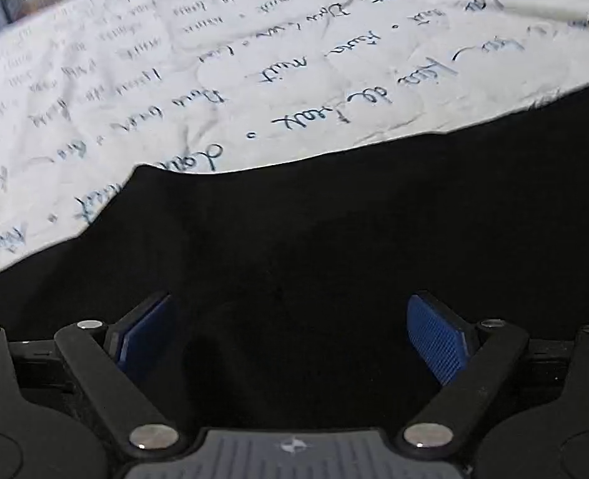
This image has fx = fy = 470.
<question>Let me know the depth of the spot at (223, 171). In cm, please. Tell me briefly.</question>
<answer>Maybe 23.9 centimetres.</answer>
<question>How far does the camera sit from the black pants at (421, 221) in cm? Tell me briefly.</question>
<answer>Roughly 18.6 centimetres.</answer>
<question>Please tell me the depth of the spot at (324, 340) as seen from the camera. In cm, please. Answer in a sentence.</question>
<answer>It's roughly 15.9 centimetres from the lens.</answer>
